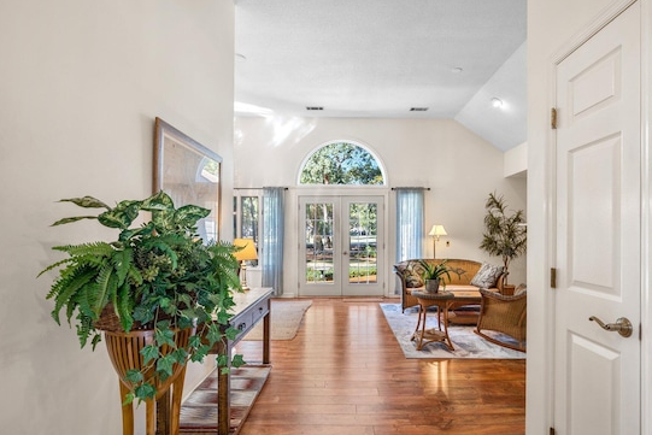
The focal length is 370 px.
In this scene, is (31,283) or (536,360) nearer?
(31,283)

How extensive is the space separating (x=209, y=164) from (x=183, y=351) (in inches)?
86.7

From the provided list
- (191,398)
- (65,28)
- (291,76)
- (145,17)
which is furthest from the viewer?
(291,76)

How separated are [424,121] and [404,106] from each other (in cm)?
94

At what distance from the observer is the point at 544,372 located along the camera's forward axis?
1776 millimetres

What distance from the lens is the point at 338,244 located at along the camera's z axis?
7633mm

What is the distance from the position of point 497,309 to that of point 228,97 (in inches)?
150

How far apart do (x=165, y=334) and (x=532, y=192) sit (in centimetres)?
193

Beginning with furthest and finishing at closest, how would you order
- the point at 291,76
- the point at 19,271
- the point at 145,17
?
the point at 291,76
the point at 145,17
the point at 19,271

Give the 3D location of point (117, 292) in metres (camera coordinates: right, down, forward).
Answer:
(-0.69, 0.25, 1.25)

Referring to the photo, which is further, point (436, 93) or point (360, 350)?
point (436, 93)

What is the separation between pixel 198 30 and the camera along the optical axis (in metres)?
3.05

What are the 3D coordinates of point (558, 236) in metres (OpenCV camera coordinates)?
(1.15, 0.10, 1.73)

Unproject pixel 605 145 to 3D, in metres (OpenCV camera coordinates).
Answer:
(1.15, -0.30, 1.45)

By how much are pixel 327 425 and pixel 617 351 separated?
185 cm

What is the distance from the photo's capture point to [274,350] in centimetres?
417

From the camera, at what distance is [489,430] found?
2.36 metres

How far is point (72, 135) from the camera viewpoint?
1657 mm

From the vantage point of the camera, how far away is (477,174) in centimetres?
759

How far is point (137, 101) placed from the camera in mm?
2199

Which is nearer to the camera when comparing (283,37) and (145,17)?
(145,17)

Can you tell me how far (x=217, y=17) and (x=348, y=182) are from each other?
4.65m

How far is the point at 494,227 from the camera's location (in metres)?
7.29
